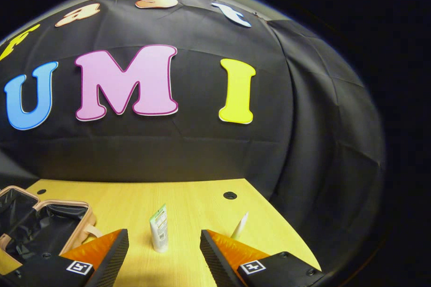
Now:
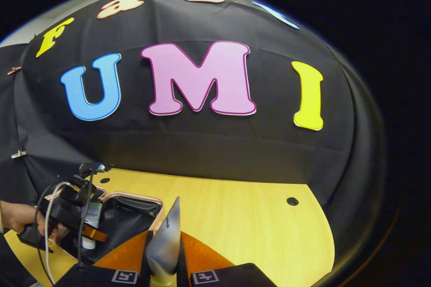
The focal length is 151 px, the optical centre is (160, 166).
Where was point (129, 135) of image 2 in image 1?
[59, 143]
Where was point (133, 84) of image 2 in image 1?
[63, 92]
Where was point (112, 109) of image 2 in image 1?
[43, 117]
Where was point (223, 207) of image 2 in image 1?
[156, 208]
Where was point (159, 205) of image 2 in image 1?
[86, 208]
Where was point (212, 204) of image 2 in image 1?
[144, 206]
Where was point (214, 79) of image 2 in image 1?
[137, 82]
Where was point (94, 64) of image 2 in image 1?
[33, 73]
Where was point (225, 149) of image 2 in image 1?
[151, 150]
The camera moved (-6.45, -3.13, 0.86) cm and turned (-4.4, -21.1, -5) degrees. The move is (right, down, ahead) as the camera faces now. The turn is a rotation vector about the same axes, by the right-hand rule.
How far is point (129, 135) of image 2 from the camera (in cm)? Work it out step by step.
In image 1: (59, 143)
Lens distortion: too large to triangulate
Estimated depth ≈ 61.4 cm
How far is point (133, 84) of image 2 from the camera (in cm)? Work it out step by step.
In image 1: (63, 92)
Lens distortion: too large to triangulate
Estimated depth ≈ 47.2 cm
